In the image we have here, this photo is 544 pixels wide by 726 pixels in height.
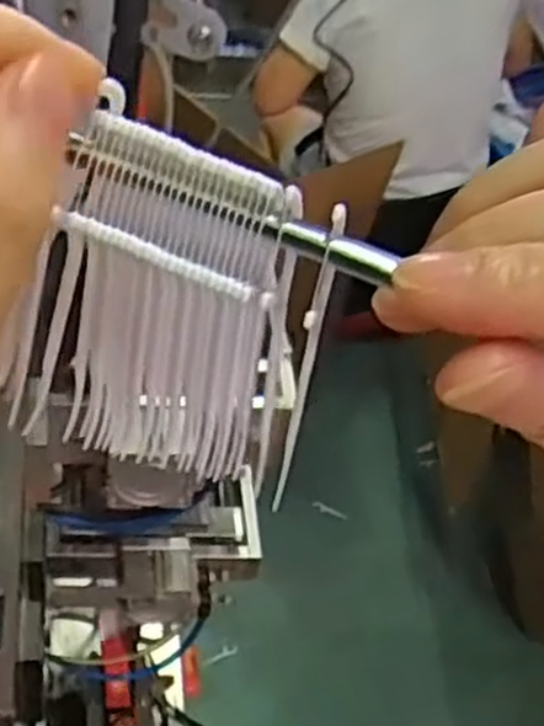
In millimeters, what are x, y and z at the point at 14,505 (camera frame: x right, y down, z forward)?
(-167, 92, 591)

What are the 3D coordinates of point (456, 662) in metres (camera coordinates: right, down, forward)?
(0.310, 0.507, 1.576)

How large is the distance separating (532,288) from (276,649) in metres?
1.59

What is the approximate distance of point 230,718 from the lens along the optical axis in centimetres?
146.3

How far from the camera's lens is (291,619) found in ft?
5.46

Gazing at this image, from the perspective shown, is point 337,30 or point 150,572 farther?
point 337,30

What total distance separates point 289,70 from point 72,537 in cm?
110.2

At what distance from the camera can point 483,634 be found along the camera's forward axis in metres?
1.57

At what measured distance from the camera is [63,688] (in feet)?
4.41

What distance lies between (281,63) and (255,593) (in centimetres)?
97.0

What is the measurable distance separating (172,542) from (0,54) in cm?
87.2

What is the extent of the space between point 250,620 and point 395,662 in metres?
0.28

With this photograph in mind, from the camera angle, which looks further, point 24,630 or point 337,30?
point 337,30

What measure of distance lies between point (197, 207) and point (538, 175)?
0.07 meters

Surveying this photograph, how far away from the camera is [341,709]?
159.2cm

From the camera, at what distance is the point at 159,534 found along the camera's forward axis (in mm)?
1006

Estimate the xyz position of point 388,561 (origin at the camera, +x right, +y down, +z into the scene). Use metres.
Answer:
(0.202, 0.349, 1.641)

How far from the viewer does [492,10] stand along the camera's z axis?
1819mm

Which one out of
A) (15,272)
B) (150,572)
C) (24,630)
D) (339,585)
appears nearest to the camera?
(15,272)

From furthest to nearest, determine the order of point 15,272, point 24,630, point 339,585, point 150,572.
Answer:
point 339,585, point 150,572, point 24,630, point 15,272

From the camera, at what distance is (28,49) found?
6.59 inches

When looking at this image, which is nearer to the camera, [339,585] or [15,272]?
[15,272]

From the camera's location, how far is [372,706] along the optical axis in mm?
1560
